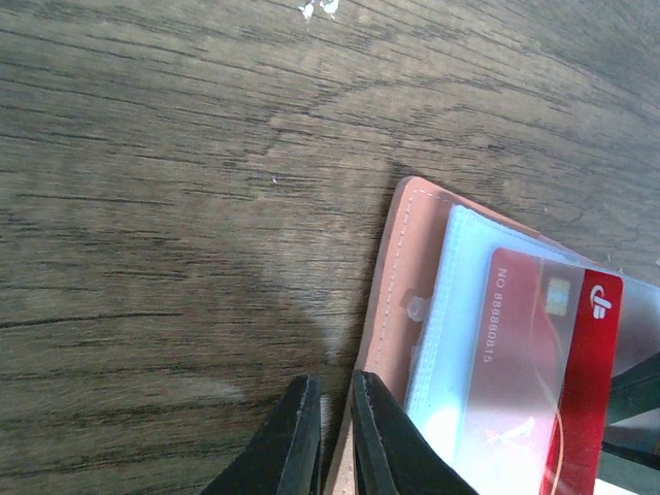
the surface at (149, 299) distance from the surface at (618, 160) (cm): 18.2
the surface at (149, 299) depth estimate (cm): 7.9
more distant of the surface at (211, 90) / the surface at (601, 192): surface at (601, 192)
